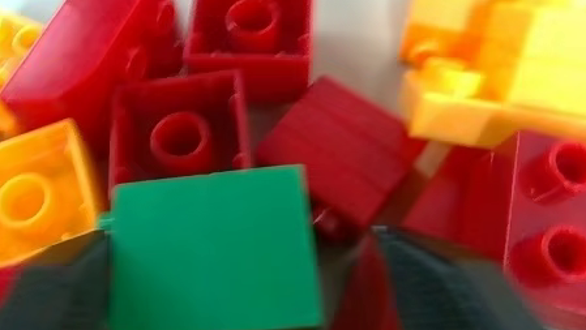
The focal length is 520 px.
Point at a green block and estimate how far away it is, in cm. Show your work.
Position in the image: (217, 256)
Edges: (112, 273), (315, 254)
Apparent span = √((315 - 112)² + (273 - 254)²) = 204 px
True span ≈ 3.7 cm
Depth = focal length · true span / apparent span = 520 · 3.7 / 204 = 9.4 cm
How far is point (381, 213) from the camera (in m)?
0.12
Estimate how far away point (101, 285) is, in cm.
8.9
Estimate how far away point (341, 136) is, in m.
0.11
